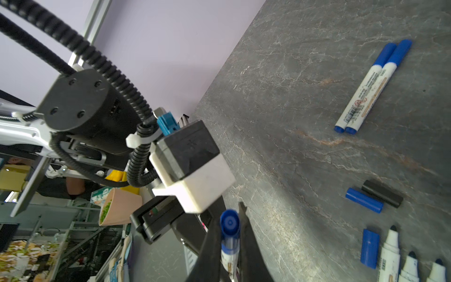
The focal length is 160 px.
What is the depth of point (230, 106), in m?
0.485
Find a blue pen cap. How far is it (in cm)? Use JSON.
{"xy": [386, 53], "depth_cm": 22.6}
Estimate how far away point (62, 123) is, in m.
0.118
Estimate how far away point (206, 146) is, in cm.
9.9
